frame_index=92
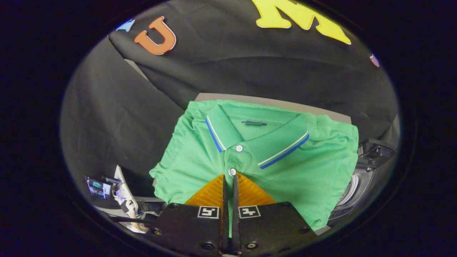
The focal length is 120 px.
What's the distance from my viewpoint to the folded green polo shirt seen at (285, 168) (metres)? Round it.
around 0.12 metres
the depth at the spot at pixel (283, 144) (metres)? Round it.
around 0.14 metres
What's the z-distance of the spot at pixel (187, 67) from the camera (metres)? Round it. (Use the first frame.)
around 0.53 metres
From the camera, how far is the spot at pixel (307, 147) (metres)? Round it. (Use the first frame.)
around 0.12 metres
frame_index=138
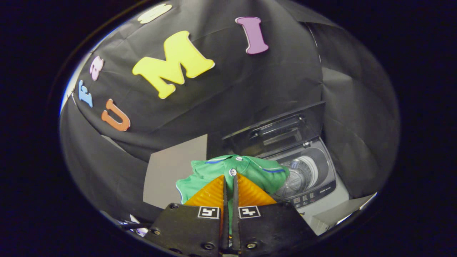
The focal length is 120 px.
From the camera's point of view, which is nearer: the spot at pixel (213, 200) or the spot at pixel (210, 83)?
the spot at pixel (213, 200)
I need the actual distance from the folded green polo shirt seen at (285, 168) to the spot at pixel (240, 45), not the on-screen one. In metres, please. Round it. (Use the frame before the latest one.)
around 0.50 metres
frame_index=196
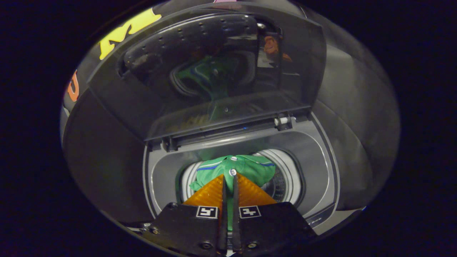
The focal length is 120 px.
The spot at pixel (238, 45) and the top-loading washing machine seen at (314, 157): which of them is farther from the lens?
the top-loading washing machine seen at (314, 157)
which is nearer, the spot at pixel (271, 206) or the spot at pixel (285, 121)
the spot at pixel (271, 206)
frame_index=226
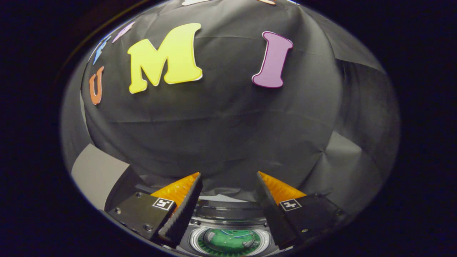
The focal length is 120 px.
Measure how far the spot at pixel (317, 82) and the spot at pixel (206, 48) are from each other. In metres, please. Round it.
around 0.43 metres
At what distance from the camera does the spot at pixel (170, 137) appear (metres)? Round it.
around 0.51 metres
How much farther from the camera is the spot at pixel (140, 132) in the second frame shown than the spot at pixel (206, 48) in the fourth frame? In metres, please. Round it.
0.41 metres
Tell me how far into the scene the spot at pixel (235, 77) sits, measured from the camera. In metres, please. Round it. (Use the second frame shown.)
around 0.55 metres
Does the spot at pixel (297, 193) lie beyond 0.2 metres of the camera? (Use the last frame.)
nope
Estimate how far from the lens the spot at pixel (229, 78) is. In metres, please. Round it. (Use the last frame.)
around 0.37 metres
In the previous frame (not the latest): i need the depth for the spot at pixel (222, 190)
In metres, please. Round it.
around 0.10 metres
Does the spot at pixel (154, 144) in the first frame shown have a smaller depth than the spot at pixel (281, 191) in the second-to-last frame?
nope
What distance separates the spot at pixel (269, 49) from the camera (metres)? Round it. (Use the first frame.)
around 0.32 metres
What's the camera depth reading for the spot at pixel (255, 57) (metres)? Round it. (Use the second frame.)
around 0.46 metres
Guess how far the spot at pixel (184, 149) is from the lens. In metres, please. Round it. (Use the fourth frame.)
around 0.56 metres
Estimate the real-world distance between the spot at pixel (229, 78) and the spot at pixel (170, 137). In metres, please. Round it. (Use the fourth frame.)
around 0.41 metres
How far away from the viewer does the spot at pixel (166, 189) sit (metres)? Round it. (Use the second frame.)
around 0.27 metres
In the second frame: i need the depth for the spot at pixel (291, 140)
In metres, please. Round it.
around 0.40 metres
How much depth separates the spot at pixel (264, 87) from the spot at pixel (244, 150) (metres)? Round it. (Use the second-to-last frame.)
around 0.06 metres
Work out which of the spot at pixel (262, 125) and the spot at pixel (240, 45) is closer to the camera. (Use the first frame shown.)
the spot at pixel (262, 125)
